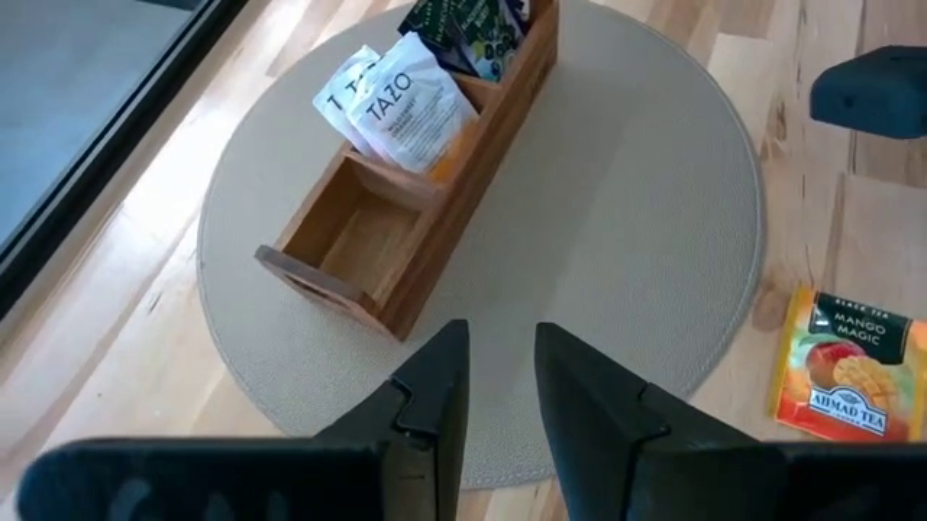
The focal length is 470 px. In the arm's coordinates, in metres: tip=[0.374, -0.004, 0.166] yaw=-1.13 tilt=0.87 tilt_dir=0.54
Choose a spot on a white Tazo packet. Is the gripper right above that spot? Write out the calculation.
White Tazo packet: at (391, 107)
Where the gripper would land: (522, 447)
Error right in the image ~ -0.062 m
Error up in the image ~ 0.173 m
Image right, in the arm's axes = (cos(yaw), sin(yaw)) = (cos(-1.13), sin(-1.13)) = (0.427, -0.904)
Image up, in the arm's axes = (-sin(yaw), cos(yaw)) = (0.904, 0.427)
Move = error right * image right + error up * image up = -0.062 * (0.427, -0.904) + 0.173 * (0.904, 0.427) = (0.130, 0.130) m
Target = tip + move = (0.374, -0.004) + (0.130, 0.130) = (0.504, 0.126) m
Length of the move = sqrt(0.130**2 + 0.130**2) = 0.184 m
Lined up (within 0.02 m)? 0.184 >= 0.02, so no
